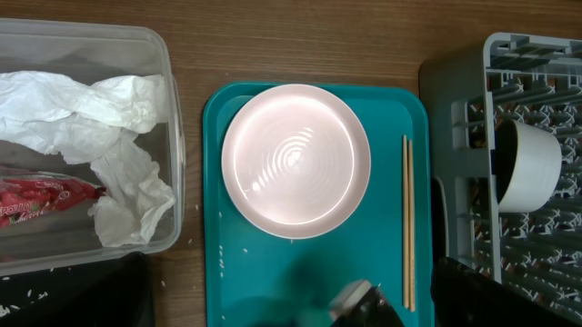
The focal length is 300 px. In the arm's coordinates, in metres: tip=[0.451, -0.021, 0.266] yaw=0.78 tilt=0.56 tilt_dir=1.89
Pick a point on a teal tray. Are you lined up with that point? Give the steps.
Teal tray: at (275, 285)
Where the gripper would land: (229, 201)
Gap right in the picture ~ 0.059 m
Gap up in the picture ~ -0.106 m
Picture right, in the arm's axes = (cos(yaw), sin(yaw)) = (cos(0.78), sin(0.78)) = (0.711, 0.703)
Picture up, in the arm's axes = (-sin(yaw), cos(yaw)) = (-0.703, 0.711)
Move = gap right * picture right + gap up * picture up = 0.059 * (0.711, 0.703) + (-0.106) * (-0.703, 0.711) = (0.116, -0.034) m
New position = tip + move = (0.451, -0.021) + (0.116, -0.034) = (0.567, -0.055) m
Distance to move = sqrt(0.116**2 + (-0.034)**2) = 0.121 m
Lined up (within 0.02 m)? 0.121 >= 0.02, so no
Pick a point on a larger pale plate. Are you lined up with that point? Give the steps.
Larger pale plate: at (296, 148)
Where the gripper would land: (229, 201)
Gap right in the picture ~ 0.081 m
Gap up in the picture ~ 0.066 m
Picture right, in the arm's axes = (cos(yaw), sin(yaw)) = (cos(0.78), sin(0.78)) = (0.711, 0.703)
Picture up, in the arm's axes = (-sin(yaw), cos(yaw)) = (-0.703, 0.711)
Move = gap right * picture right + gap up * picture up = 0.081 * (0.711, 0.703) + 0.066 * (-0.703, 0.711) = (0.011, 0.104) m
New position = tip + move = (0.451, -0.021) + (0.011, 0.104) = (0.462, 0.083) m
Distance to move = sqrt(0.011**2 + 0.104**2) = 0.105 m
Lined up (within 0.02 m)? 0.105 >= 0.02, so no
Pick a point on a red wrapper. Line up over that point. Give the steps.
Red wrapper: at (37, 193)
Where the gripper would land: (229, 201)
Gap right in the picture ~ -0.163 m
Gap up in the picture ~ 0.013 m
Picture right, in the arm's axes = (cos(yaw), sin(yaw)) = (cos(0.78), sin(0.78)) = (0.711, 0.703)
Picture up, in the arm's axes = (-sin(yaw), cos(yaw)) = (-0.703, 0.711)
Move = gap right * picture right + gap up * picture up = -0.163 * (0.711, 0.703) + 0.013 * (-0.703, 0.711) = (-0.125, -0.105) m
New position = tip + move = (0.451, -0.021) + (-0.125, -0.105) = (0.326, -0.126) m
Distance to move = sqrt((-0.125)**2 + (-0.105)**2) = 0.163 m
Lined up before moving (within 0.02 m)? 0.163 >= 0.02, so no
